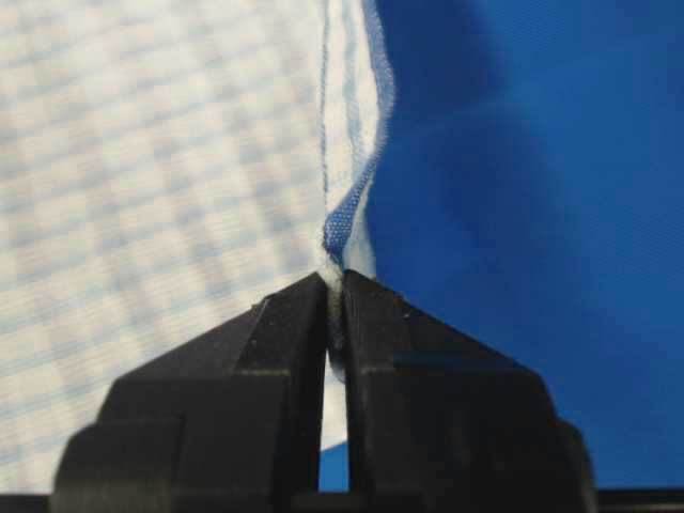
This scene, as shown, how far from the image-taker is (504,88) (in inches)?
9.31

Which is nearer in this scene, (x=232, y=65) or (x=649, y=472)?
(x=649, y=472)

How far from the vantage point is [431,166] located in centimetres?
23.0

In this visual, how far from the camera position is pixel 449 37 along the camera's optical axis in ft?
0.797

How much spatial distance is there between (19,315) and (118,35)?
106mm

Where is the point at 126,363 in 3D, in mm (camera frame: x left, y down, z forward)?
(66, 31, 219)

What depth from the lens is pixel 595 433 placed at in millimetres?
205

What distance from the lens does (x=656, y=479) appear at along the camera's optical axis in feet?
0.658

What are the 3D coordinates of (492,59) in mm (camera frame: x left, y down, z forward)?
(-53, -72, 240)

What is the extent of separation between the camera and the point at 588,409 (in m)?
0.206

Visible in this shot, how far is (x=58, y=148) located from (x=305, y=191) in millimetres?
88

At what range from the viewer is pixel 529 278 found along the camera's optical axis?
21.8 cm

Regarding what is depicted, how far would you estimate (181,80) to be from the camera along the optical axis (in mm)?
245

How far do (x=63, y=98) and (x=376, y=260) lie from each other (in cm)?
12.6

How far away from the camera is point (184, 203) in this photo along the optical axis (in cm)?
23.3

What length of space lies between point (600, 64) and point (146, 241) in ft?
0.538

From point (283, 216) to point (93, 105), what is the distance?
8.1 centimetres

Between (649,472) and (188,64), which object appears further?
(188,64)

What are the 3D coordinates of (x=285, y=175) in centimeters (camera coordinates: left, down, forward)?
(1.7, -3.1, 23.3)

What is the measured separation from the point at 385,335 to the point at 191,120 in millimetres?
162
